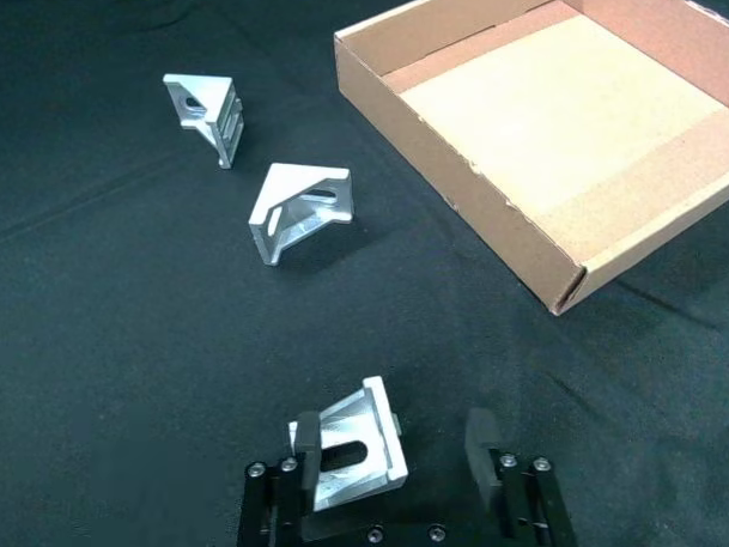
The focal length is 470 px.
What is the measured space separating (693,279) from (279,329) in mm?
208

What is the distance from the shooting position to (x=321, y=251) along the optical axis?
0.811 feet

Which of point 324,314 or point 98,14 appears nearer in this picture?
point 324,314

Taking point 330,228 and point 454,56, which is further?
point 454,56

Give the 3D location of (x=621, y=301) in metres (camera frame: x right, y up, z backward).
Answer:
(0.126, -0.013, -0.231)

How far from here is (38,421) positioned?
204mm

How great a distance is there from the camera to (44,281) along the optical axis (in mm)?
239

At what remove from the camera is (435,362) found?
21.6 centimetres

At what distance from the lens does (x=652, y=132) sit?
28.8cm

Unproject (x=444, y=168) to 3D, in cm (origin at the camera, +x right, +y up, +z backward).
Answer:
(4.2, 5.5, -24.6)

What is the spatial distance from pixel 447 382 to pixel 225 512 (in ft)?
0.349

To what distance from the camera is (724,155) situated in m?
0.280

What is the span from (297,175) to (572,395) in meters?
0.161

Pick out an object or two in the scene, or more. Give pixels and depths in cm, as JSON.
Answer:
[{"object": "box", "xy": [456, 186], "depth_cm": 24.6}]

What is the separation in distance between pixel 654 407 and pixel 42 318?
28.8cm

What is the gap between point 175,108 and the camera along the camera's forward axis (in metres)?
0.305

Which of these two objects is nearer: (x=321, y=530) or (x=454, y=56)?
(x=321, y=530)

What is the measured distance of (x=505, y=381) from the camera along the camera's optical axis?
0.695 feet
